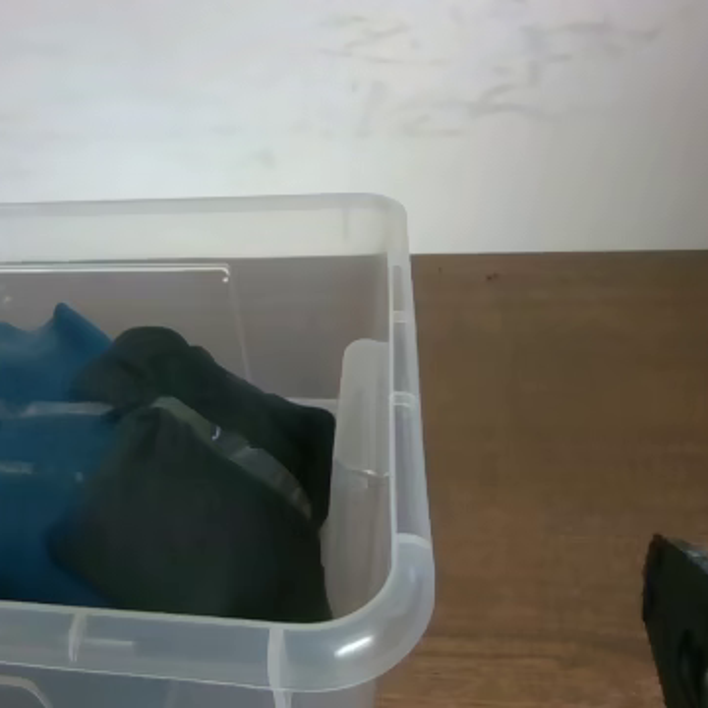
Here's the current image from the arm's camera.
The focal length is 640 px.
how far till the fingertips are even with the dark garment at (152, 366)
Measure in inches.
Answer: 7.7 in
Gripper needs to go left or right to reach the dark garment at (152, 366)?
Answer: Left
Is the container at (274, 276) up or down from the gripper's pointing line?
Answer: Down
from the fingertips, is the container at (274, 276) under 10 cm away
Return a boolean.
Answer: False
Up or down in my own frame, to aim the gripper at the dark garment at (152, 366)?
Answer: Down
